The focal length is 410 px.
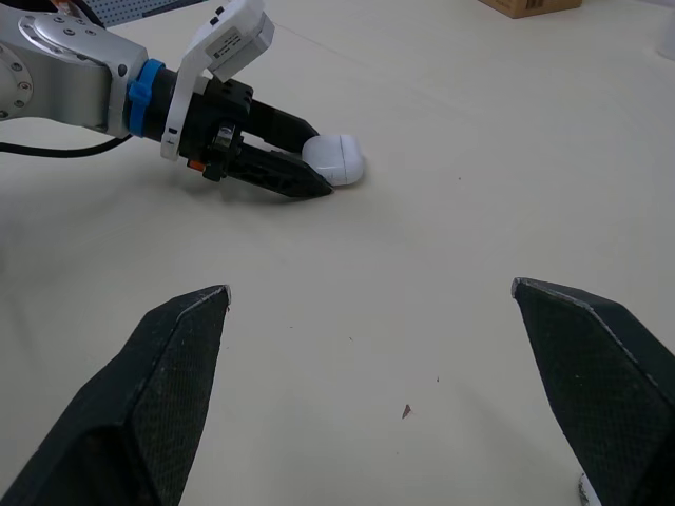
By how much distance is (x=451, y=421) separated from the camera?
0.185 metres

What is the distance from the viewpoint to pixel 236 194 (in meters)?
0.311

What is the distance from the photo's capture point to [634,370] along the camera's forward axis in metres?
0.062

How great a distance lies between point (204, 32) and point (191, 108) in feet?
0.150

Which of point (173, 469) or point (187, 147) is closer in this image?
point (173, 469)

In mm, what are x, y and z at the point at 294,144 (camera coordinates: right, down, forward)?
(-36, -87, 327)

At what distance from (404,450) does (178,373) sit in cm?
13.7

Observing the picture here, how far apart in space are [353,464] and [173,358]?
13.1 centimetres

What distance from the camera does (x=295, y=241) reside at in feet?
0.904

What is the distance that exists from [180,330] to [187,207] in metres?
0.248

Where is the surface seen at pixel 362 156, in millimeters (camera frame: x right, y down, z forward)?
(18, -79, 334)

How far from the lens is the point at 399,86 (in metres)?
0.414

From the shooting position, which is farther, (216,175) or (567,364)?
(216,175)

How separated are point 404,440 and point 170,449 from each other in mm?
137

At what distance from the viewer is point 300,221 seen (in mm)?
289

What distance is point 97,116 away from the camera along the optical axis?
10.57 inches

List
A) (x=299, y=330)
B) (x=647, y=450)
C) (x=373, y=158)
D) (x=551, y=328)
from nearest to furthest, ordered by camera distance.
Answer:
(x=647, y=450)
(x=551, y=328)
(x=299, y=330)
(x=373, y=158)

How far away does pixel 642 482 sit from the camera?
62 mm

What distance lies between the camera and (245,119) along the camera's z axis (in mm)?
274

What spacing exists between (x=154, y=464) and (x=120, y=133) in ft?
0.901

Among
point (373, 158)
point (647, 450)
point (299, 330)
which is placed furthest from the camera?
point (373, 158)

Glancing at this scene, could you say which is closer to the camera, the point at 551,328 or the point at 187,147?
the point at 551,328

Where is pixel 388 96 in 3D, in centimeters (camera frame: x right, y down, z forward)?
(4.7, -15.4, 40.1)
